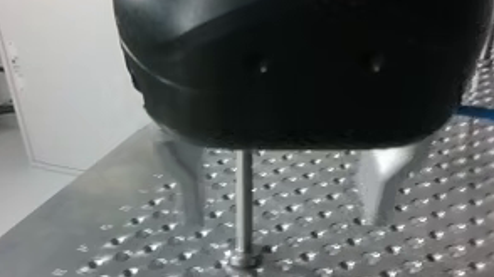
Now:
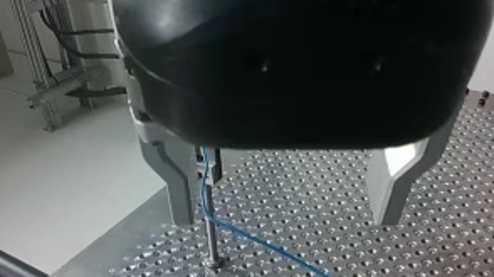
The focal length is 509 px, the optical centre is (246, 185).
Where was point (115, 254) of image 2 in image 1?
[36, 263]
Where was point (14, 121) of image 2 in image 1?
out of view
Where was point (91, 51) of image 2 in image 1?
out of view
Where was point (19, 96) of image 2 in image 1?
out of view
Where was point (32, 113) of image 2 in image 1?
out of view
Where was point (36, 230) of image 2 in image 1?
out of view
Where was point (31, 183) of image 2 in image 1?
out of view
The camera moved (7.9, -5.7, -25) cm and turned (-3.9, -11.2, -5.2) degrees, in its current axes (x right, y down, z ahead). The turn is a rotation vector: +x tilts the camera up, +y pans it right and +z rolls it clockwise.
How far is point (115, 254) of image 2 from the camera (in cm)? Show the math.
Match in image 1: (36, 263)
Lens distortion: small
With the camera's turn undone = (36, 263) rotated by (3.9, 11.2, 5.2) degrees = (142, 211)
Shift in y = 211 - 254 = -43 px
Pixels from centre = 211 - 185 = 26 px
Depth = (focal length * move down - pixels from centre * move ahead) / shift = (509 * (-5.7) - 26 * (-25)) / (-43) = (-2901.3 - (-650)) / (-43) = -2251.3 / (-43) = 52.4 cm
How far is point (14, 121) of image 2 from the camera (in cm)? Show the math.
Match in image 1: out of view, so can't triangulate
Depth by eye ~ 228.8 cm
